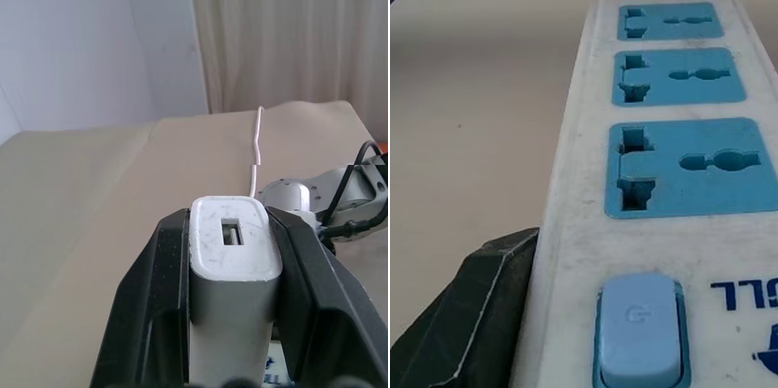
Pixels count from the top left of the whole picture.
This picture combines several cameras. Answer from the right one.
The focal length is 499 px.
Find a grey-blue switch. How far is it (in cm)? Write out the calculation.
Location: (637, 332)
Opposite edges: (596, 335), (680, 335)
Apparent span = 680 - 596 = 84 px
Physical span ≈ 1.1 cm
Depth = focal length * physical span / apparent span = 499 * 1.1 / 84 = 6.5 cm
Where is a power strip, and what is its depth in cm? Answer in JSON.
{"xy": [687, 224], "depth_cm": 8.6}
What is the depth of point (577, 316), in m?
0.072
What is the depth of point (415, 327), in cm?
6.5
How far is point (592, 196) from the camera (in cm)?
9.3
